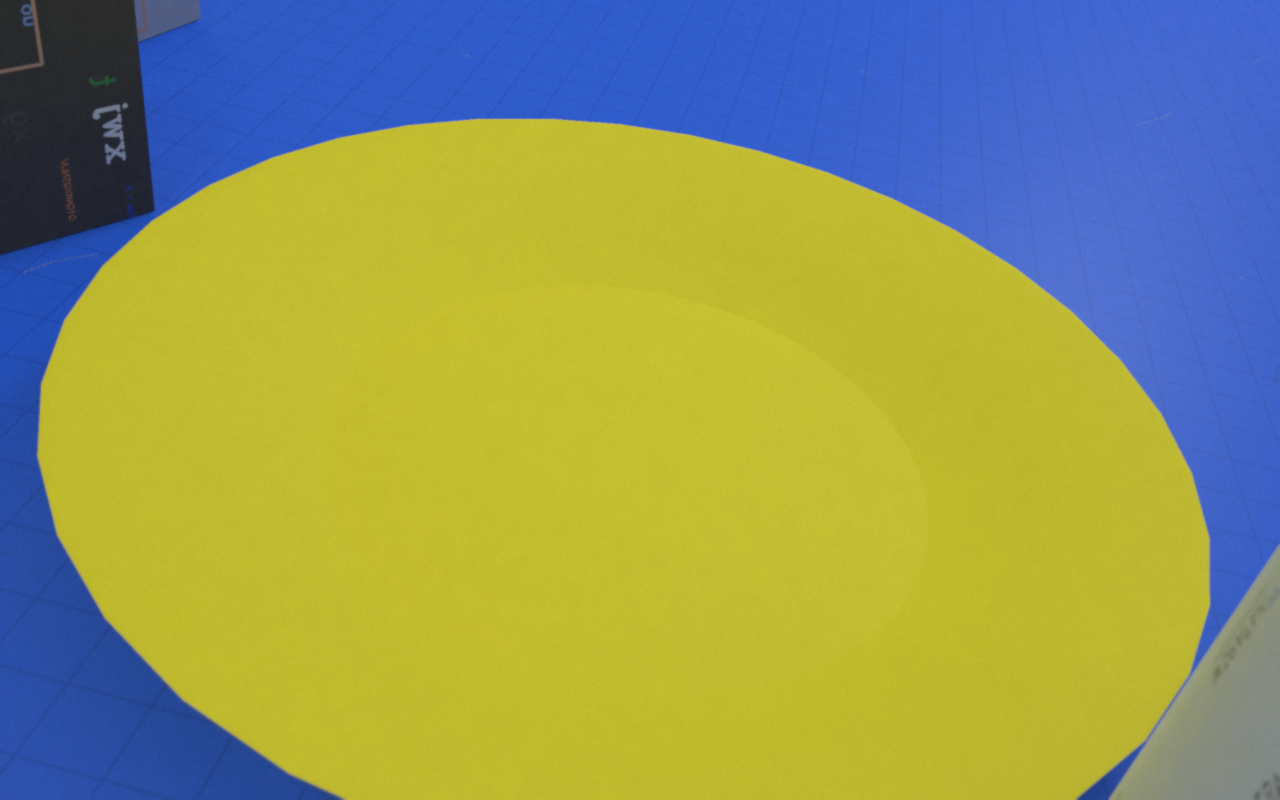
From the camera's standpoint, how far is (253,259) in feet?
0.842

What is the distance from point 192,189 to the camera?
0.307 meters

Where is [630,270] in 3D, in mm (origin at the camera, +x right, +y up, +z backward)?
(-2, 32, -298)

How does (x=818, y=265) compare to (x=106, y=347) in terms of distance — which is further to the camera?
(x=818, y=265)

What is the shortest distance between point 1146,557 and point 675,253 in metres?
0.134

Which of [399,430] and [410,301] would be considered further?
[410,301]

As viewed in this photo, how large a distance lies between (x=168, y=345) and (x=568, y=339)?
0.281ft

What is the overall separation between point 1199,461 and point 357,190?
0.672 feet

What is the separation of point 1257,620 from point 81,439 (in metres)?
0.171

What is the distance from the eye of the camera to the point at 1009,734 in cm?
18.5

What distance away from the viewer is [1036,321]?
0.277 meters

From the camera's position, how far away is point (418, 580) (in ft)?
0.691

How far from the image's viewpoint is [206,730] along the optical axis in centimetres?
18.6

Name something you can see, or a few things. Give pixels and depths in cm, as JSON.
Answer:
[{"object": "plate", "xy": [618, 480], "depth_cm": 23.9}]

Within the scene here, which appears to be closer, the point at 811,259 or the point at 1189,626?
the point at 1189,626

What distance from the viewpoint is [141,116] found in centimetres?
27.9

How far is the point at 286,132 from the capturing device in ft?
1.108

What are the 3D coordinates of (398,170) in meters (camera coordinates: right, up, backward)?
(-0.057, 0.055, -0.290)
